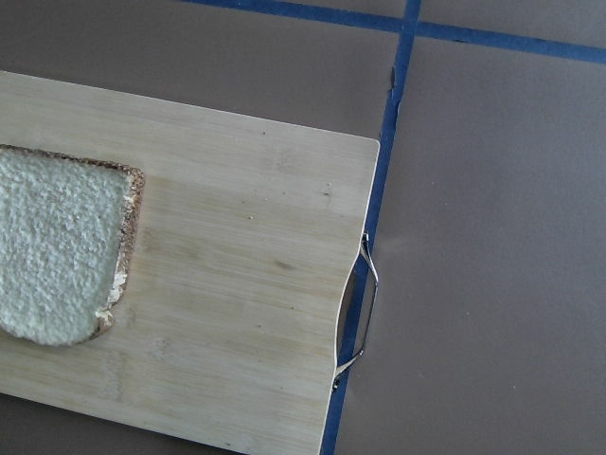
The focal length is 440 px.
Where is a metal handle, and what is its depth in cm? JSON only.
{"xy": [365, 253], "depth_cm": 31.8}
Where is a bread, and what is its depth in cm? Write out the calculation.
Position in the image: (68, 208)
Endpoints: (43, 344), (73, 158)
Apparent size = √((73 - 43)² + (344 - 158)²) = 188 px
Actual size ≈ 14.2 cm
Distance = focal length · actual size / apparent size = 440 · 14.2 / 188 = 33.2 cm
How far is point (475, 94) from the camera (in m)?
0.308
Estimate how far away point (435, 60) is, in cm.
31.0
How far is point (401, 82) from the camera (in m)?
0.312
